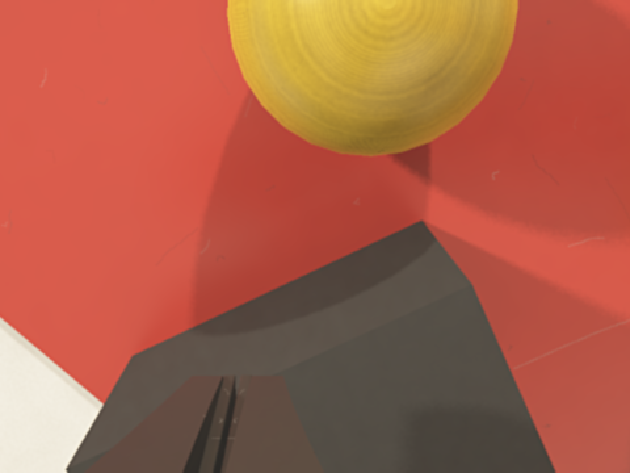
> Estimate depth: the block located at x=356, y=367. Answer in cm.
About 12.6 centimetres.
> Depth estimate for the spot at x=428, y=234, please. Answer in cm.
It's 16.1 centimetres away.
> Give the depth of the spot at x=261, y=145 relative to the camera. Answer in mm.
169 millimetres.
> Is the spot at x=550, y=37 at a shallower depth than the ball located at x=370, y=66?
no
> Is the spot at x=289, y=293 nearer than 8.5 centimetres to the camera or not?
no
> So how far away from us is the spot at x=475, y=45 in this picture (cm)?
It's about 11.5 centimetres away.
